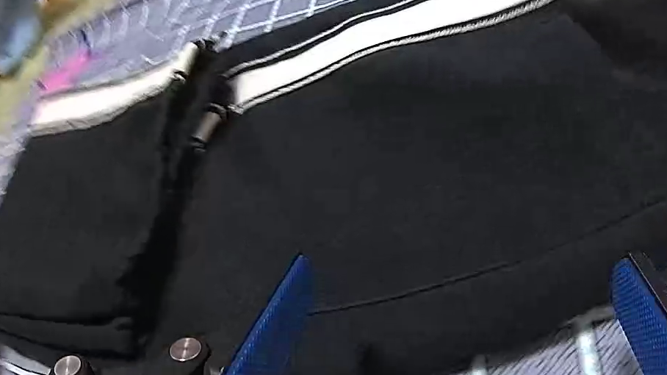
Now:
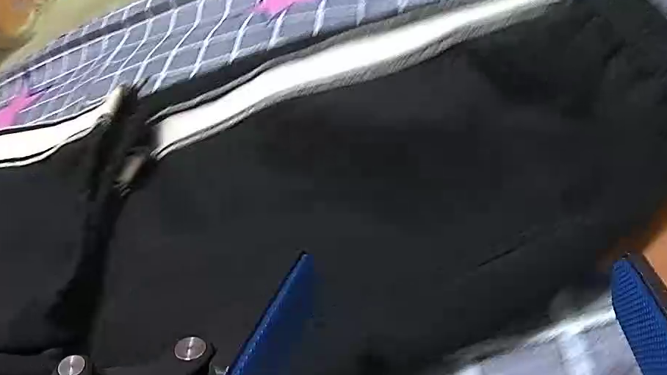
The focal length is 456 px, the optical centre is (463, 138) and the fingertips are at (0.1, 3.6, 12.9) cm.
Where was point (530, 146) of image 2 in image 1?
[641, 108]
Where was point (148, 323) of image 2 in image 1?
[220, 291]
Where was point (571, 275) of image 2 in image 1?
out of view
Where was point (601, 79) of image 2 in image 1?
out of view
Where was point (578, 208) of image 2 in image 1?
out of view
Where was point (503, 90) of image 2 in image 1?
[606, 50]
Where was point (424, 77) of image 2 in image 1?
[518, 36]
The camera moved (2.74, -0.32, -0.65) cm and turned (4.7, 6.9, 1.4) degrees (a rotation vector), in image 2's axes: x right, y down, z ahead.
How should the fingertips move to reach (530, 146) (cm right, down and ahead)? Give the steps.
In image 1: (641, 108)
Lens distortion: too large to triangulate
Estimated depth ≈ 20.9 cm
Right of the camera = (x − centre x) × depth ÷ focal length = (530 − 463) × 20.9 ÷ 456 = 3.1 cm
Down from the camera = (y − centre y) × depth ÷ focal length = (146 − 138) × 20.9 ÷ 456 = 0.4 cm
From the fingertips = (right, down, depth) − fingertips = (3.1, 0.4, 20.9) − (0.1, 3.6, 12.9) = (3.0, -3.2, 8.0) cm
If I closed now, would that point be between the fingertips? no
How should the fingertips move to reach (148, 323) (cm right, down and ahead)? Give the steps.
In image 1: (220, 291)
Lens distortion: too large to triangulate
Estimated depth ≈ 17.3 cm
Right of the camera ≈ -15.7 cm
Down from the camera ≈ 9.2 cm
From the fingertips = (right, down, depth) − fingertips = (-15.7, 9.2, 17.3) − (0.1, 3.6, 12.9) = (-15.8, 5.6, 4.4) cm
If I closed now, would that point be between the fingertips? no
